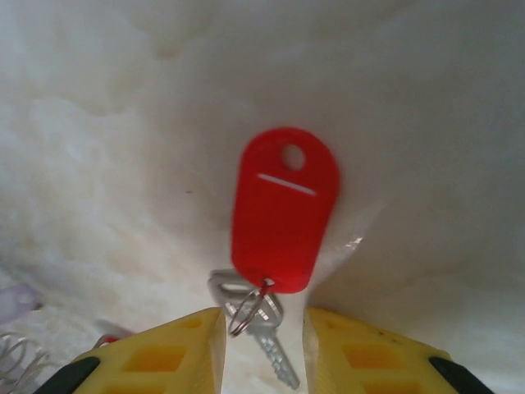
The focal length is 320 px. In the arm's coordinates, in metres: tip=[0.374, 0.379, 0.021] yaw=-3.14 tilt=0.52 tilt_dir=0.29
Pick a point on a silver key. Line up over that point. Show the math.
Silver key: at (230, 289)
Going straight down, the gripper lands at: (274, 307)
Gap right in the picture ≈ -0.016 m
Gap up in the picture ≈ -0.002 m
Picture right, in the arm's axes = (cos(yaw), sin(yaw)) = (cos(-3.14), sin(-3.14)) = (-1.000, -0.002)
Picture up, in the arm's axes = (-sin(yaw), cos(yaw)) = (0.002, -1.000)
Move = gap right × picture right + gap up × picture up = -0.016 × (-1.000, -0.002) + (-0.002) × (0.002, -1.000) = (0.016, 0.002) m
Goal = tip + move = (0.374, 0.379) + (0.016, 0.002) = (0.390, 0.381) m
Distance to move = √(0.016² + 0.002²) = 0.016 m
Lined up before moving (within 0.02 m)? 0.016 < 0.02, so yes
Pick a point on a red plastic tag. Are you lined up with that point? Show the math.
Red plastic tag: at (283, 203)
Going straight down, the gripper lands at: (274, 307)
Gap right in the picture ≈ 0.002 m
Gap up in the picture ≈ 0.041 m
Picture right, in the arm's axes = (cos(yaw), sin(yaw)) = (cos(-3.14), sin(-3.14)) = (-1.000, -0.002)
Picture up, in the arm's axes = (-sin(yaw), cos(yaw)) = (0.002, -1.000)
Move = gap right × picture right + gap up × picture up = 0.002 × (-1.000, -0.002) + 0.041 × (0.002, -1.000) = (-0.002, -0.041) m
Goal = tip + move = (0.374, 0.379) + (-0.002, -0.041) = (0.372, 0.338) m
Distance to move = √((-0.002)² + (-0.041)²) = 0.041 m
Lined up (within 0.02 m)? 0.041 ≥ 0.02, so no
